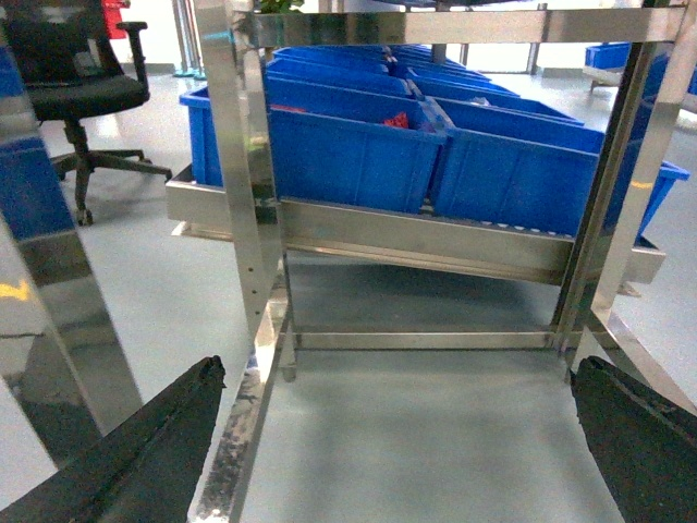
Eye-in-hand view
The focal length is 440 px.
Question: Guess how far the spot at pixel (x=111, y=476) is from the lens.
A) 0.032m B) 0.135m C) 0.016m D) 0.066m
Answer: D

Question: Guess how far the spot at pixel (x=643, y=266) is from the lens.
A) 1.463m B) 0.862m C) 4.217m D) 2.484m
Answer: B

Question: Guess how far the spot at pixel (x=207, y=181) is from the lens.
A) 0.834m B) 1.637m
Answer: A

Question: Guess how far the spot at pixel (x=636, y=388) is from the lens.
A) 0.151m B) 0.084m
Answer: B

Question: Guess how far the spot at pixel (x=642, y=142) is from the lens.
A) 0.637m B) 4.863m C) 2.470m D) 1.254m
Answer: A

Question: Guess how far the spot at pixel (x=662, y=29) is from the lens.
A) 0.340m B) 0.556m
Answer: B

